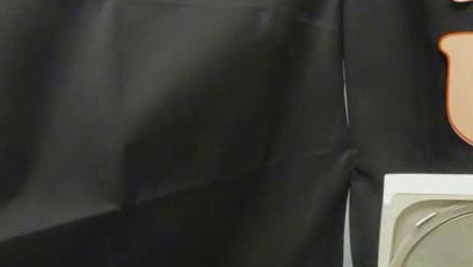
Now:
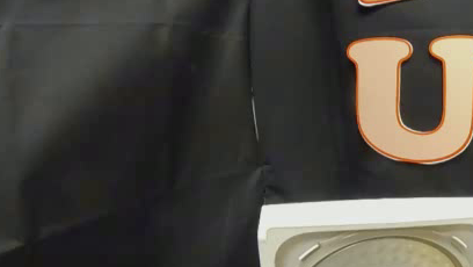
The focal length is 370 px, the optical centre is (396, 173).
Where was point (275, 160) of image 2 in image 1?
[362, 145]
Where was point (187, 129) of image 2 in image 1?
[283, 110]
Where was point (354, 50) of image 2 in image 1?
[446, 43]
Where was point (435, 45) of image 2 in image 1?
out of view
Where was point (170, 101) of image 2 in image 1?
[269, 83]
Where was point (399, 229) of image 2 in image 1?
out of view
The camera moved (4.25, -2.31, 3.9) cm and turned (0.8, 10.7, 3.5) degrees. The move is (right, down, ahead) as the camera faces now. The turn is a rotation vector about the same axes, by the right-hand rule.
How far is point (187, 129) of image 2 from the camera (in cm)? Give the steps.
In image 1: (283, 110)
Lens distortion: too large to triangulate
Estimated depth ~ 71.8 cm
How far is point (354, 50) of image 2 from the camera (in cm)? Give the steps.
In image 1: (446, 43)
Lens distortion: too large to triangulate
Estimated depth ~ 82.1 cm
